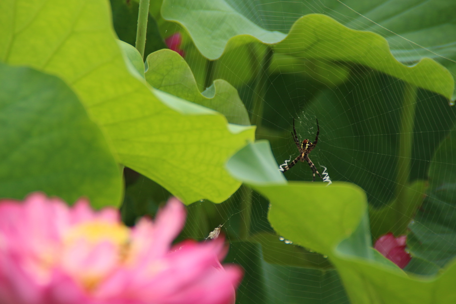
Question: How far is the large green leaf located at column 187, row 87 from me, looking through this camera? (in inches)
Answer: 26.0 inches

